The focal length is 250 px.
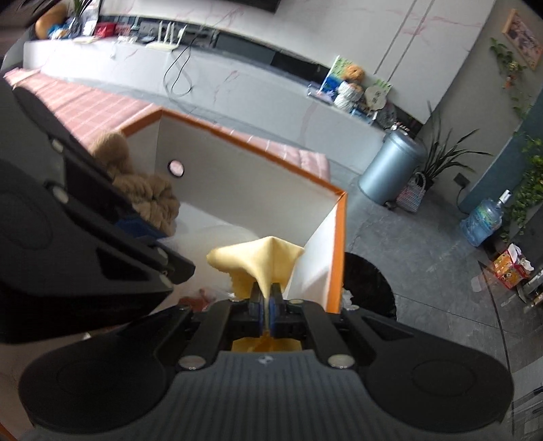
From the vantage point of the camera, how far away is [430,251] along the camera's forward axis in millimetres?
1288

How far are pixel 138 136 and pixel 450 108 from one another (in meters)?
1.911

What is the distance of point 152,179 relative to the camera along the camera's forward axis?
0.225 m

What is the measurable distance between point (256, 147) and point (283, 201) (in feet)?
0.207

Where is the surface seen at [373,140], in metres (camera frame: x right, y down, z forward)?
(0.622, -0.527, 1.370)

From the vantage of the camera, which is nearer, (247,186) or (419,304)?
(247,186)

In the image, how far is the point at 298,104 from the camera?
1312mm

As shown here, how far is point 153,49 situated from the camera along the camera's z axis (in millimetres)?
1139

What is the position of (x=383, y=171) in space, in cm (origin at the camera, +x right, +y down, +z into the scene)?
(62.9, -31.7, 128.0)

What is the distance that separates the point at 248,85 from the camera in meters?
1.273

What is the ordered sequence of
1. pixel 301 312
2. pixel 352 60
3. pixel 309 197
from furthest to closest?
pixel 352 60 > pixel 309 197 > pixel 301 312

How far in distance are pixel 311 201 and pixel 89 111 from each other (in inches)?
18.40

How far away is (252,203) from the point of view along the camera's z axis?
27.6 centimetres

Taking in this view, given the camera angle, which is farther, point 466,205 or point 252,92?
point 466,205

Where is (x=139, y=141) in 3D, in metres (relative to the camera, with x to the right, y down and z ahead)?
(-0.130, -0.088, 0.222)

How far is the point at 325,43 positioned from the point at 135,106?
133.5cm

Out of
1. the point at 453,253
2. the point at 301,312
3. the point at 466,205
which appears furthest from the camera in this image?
the point at 466,205

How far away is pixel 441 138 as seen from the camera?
1.448 meters

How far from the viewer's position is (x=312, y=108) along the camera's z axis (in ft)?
4.309

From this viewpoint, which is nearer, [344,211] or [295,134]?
[344,211]

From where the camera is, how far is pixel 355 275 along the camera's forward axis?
653 mm

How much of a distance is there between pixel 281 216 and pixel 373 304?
47.4cm

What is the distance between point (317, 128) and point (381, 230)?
684 millimetres
